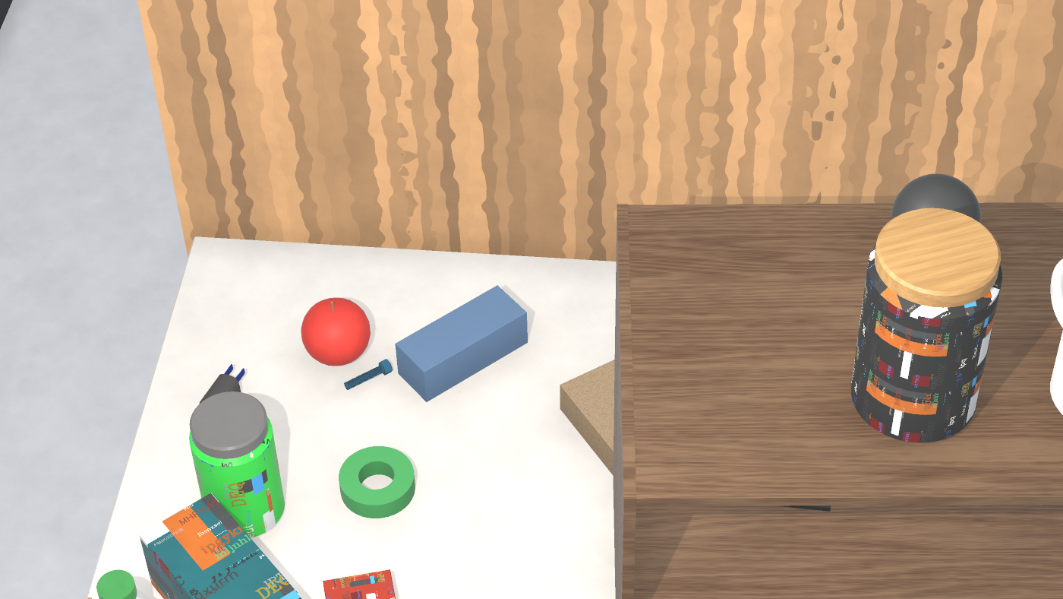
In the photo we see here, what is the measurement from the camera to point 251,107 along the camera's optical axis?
1981 millimetres

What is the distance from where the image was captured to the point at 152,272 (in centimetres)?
298.3

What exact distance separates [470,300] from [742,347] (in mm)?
497

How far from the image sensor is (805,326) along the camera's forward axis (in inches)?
61.18

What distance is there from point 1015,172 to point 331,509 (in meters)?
0.696

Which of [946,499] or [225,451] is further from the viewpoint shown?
[225,451]

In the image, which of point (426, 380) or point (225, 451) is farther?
point (426, 380)

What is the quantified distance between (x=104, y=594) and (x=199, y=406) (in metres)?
0.199

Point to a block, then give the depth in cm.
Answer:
(462,343), 195.2 cm

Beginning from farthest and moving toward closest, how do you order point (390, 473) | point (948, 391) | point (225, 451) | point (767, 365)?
point (390, 473) → point (225, 451) → point (767, 365) → point (948, 391)

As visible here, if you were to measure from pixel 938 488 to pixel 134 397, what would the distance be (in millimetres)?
1594

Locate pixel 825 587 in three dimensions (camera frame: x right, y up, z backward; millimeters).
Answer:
(222, -217, -1596)

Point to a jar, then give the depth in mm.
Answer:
(925, 324), 1383 mm

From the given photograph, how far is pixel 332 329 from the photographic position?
6.401 ft

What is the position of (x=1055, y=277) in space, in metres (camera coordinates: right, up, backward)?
(0.373, 0.015, -1.506)

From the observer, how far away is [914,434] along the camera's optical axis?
1463mm

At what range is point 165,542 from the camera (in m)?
1.765

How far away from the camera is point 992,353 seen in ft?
5.028

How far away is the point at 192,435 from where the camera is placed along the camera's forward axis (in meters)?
1.778
